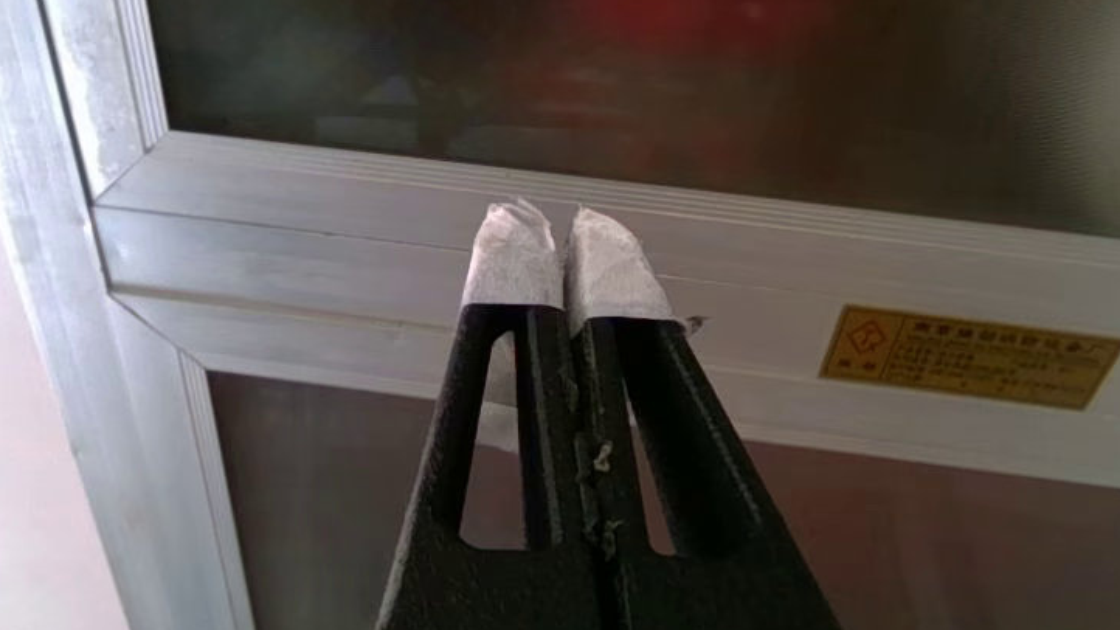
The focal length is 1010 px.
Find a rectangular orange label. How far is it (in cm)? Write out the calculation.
Position in the image: (971, 357)
Endpoints: (832, 340), (1106, 375)
Size in pixels = sqrt((1106 - 832)**2 + (375 - 340)**2) = 276 px
True size ~ 9.4 cm
Distance from the camera = focal length * true size / size in pixels = 1010 * 9.4 / 276 = 34.4 cm
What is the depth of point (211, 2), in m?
0.302
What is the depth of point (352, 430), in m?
0.408
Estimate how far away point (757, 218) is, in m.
0.329
